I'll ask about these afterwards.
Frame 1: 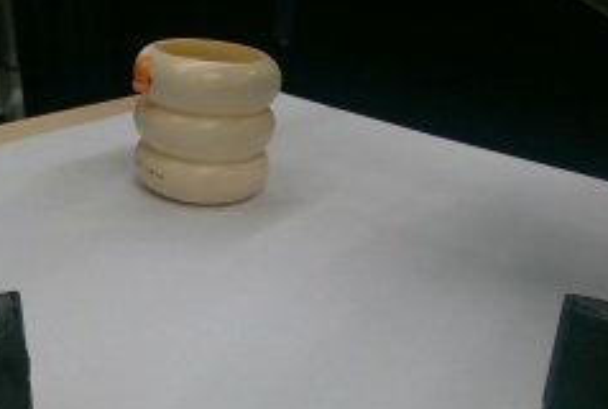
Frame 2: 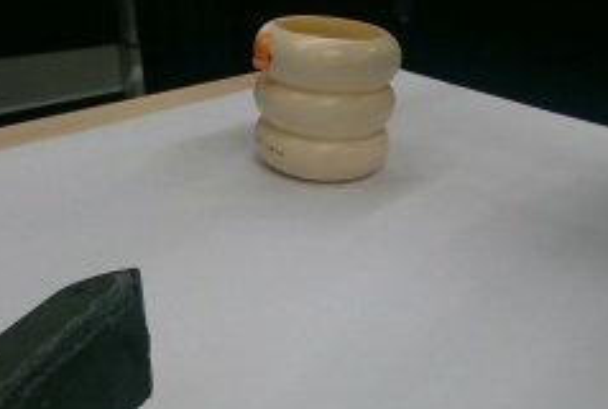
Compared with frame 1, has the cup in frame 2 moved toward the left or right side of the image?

right

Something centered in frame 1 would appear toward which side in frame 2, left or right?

right

